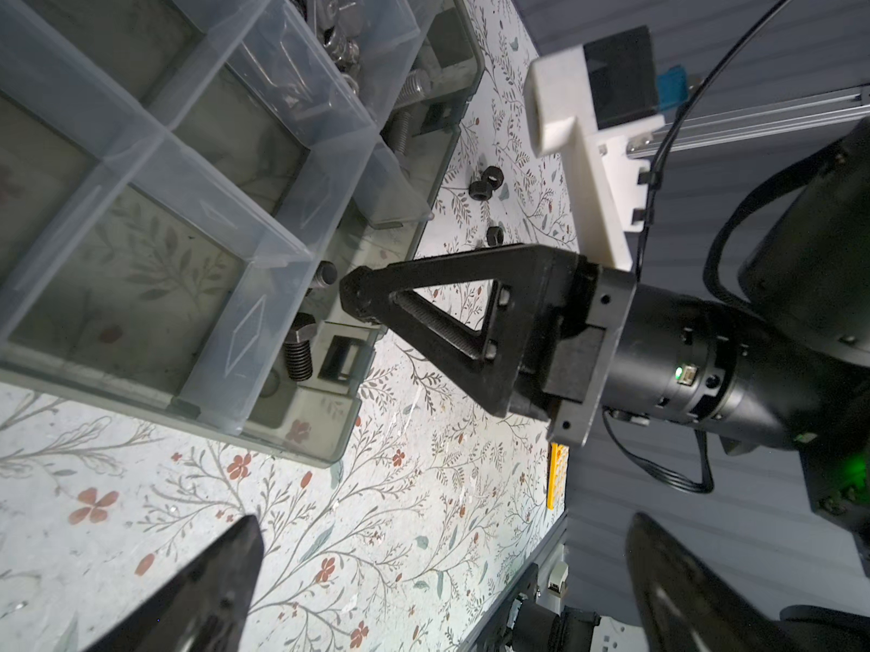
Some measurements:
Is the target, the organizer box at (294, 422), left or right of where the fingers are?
Left

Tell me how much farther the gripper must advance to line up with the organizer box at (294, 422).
10.8 centimetres

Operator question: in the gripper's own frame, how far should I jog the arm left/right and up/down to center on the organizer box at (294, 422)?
8.5 centimetres to the left, 5.6 centimetres down

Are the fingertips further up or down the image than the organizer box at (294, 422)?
Down

